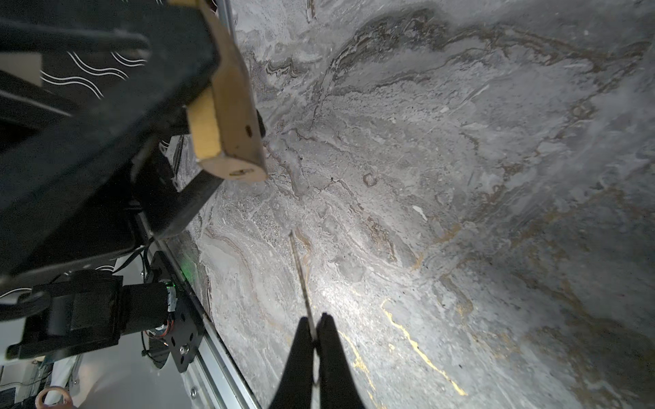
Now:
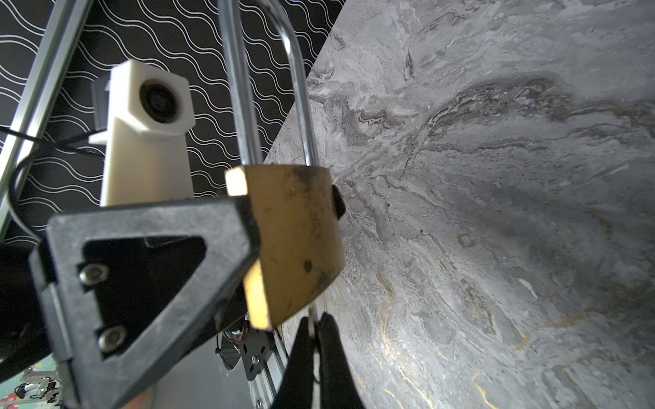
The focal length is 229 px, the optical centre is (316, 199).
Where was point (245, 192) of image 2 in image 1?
moved
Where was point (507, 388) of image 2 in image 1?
[407, 305]
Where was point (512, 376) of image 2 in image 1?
[410, 294]
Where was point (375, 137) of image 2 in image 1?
[284, 88]
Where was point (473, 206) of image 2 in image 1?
[374, 145]
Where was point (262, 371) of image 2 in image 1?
[194, 359]
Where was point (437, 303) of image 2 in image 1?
[349, 245]
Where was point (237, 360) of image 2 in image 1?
[167, 355]
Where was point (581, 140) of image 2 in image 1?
[455, 66]
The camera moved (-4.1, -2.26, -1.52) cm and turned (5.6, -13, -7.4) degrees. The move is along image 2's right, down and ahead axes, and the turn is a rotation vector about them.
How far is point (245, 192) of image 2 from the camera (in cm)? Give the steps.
In image 1: it moved, so can't triangulate
Estimated depth ≈ 6.3 cm
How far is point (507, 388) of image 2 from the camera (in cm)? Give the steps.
In image 1: (407, 305)
Lens distortion: small, but non-square pixels can throw off triangulation
Estimated depth ≈ 16.2 cm
